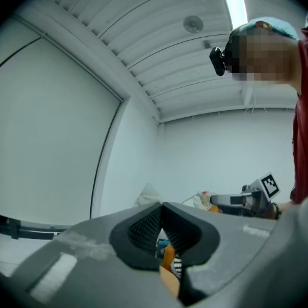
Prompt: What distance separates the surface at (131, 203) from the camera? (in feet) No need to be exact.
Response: 4

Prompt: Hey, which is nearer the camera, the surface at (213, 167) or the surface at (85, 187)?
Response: surface at (85, 187)

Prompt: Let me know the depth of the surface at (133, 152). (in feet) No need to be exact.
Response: 4

